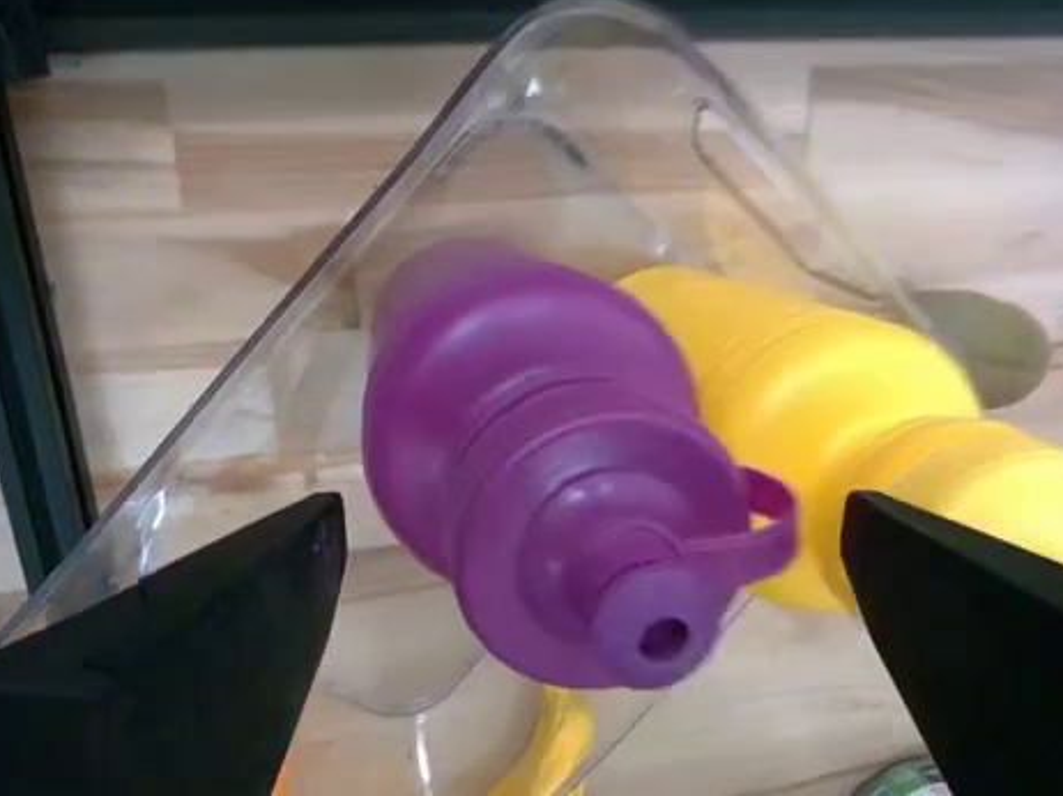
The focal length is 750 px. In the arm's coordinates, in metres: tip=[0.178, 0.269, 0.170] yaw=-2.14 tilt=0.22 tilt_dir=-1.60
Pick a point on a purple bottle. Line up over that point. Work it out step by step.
Purple bottle: at (537, 498)
Going straight down, the gripper lands at: (600, 518)
Error right in the image ~ -0.009 m
Error up in the image ~ 0.005 m
Image right, in the arm's axes = (cos(yaw), sin(yaw)) = (cos(-2.14), sin(-2.14)) = (-0.539, -0.842)
Image up, in the arm's axes = (-sin(yaw), cos(yaw)) = (0.842, -0.539)
Move = error right * image right + error up * image up = -0.009 * (-0.539, -0.842) + 0.005 * (0.842, -0.539) = (0.009, 0.005) m
Target = tip + move = (0.178, 0.269) + (0.009, 0.005) = (0.187, 0.274) m
Distance to move = sqrt(0.009**2 + 0.005**2) = 0.010 m
Lined up to begin with (within 0.02 m)? 0.010 < 0.02, so yes
